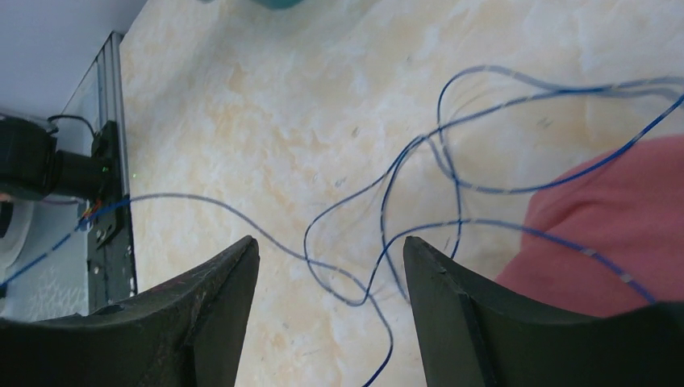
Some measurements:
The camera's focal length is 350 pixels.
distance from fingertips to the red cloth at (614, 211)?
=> Looks like 10.4 centimetres.
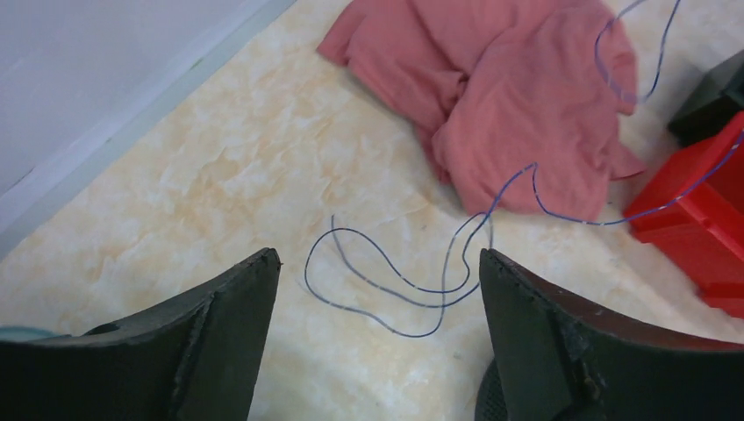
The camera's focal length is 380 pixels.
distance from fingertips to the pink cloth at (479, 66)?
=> Looks like 27.1 centimetres.
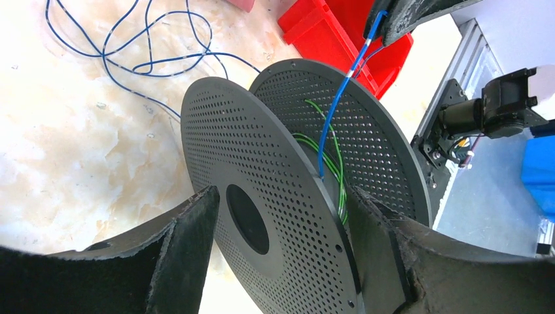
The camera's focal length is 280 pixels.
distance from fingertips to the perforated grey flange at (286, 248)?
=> Looks like 3.0 centimetres.
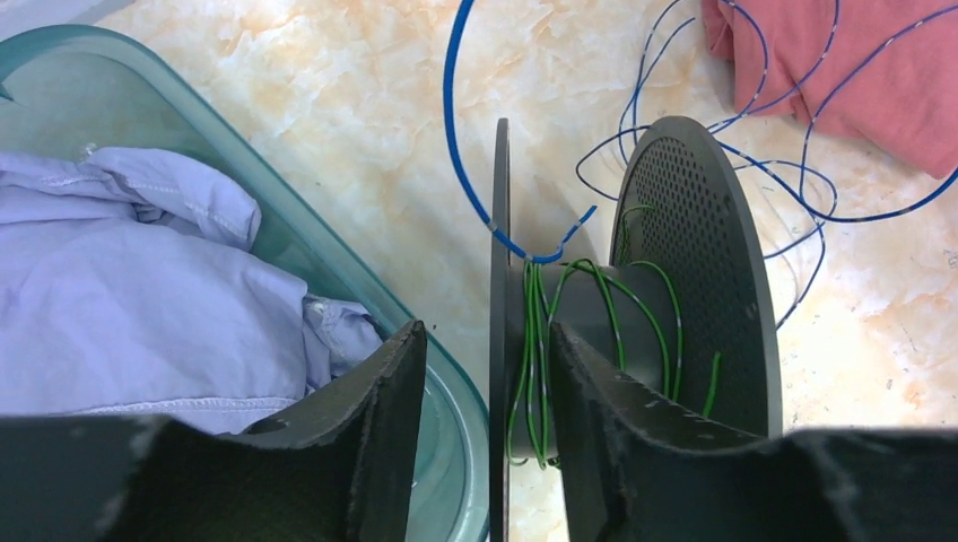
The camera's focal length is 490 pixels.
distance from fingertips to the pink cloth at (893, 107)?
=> Looks like 27.5 centimetres.
